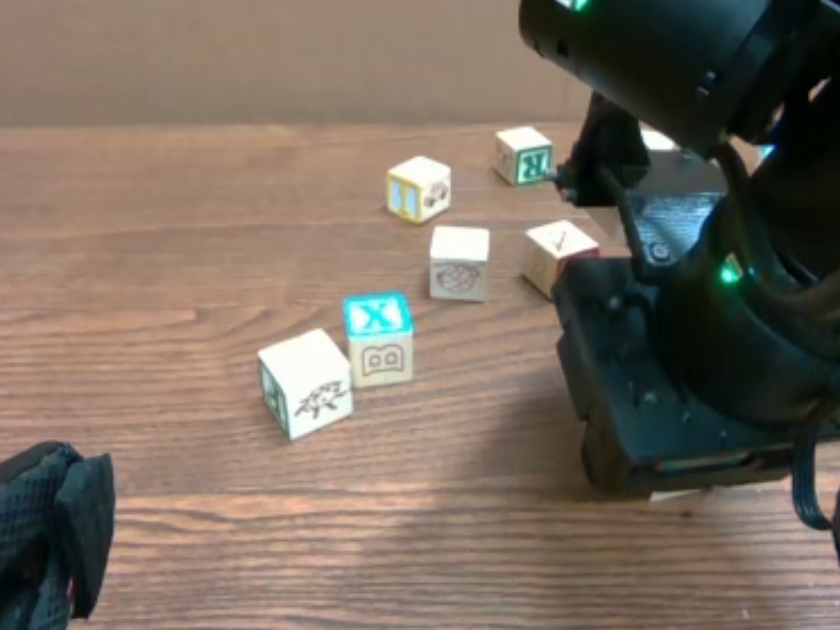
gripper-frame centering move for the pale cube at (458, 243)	6 millimetres to the right, 112 millimetres down.
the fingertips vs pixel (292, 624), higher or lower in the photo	Higher.
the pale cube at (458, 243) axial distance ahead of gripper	285 millimetres.
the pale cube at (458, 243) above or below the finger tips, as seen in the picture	Above.
